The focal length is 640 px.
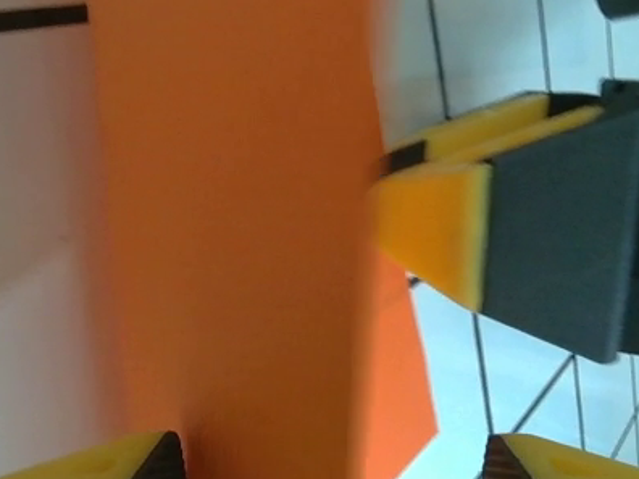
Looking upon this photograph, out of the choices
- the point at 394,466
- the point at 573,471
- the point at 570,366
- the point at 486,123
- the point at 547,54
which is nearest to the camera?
the point at 573,471

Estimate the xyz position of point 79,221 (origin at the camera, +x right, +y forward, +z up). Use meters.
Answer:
(-0.049, 0.131, 0.004)

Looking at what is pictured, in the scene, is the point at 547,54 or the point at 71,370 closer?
the point at 71,370

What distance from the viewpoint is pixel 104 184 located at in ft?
0.44

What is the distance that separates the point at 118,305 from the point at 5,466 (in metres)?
0.04

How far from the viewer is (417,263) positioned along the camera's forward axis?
15.6 centimetres

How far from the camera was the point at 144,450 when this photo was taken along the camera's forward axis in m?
0.08

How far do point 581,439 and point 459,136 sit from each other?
252 millimetres

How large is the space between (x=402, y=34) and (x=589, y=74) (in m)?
0.19

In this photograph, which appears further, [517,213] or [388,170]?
[388,170]

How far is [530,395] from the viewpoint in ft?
1.01

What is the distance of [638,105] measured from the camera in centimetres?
13.5

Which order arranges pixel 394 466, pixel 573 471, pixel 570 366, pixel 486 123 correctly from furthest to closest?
pixel 570 366, pixel 394 466, pixel 486 123, pixel 573 471

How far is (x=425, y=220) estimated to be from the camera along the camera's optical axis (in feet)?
0.50

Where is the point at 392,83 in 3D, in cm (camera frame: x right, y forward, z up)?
(2.4, 21.1, 5.2)

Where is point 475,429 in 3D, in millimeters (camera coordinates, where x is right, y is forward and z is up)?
(65, 266, -79)

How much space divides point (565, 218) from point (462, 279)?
26mm

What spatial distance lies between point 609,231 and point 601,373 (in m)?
0.28

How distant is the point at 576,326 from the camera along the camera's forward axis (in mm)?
146

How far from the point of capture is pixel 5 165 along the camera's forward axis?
0.392 feet

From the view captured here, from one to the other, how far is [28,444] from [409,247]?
9.3 centimetres

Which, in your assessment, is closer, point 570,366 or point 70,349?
point 70,349

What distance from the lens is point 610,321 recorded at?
0.14m
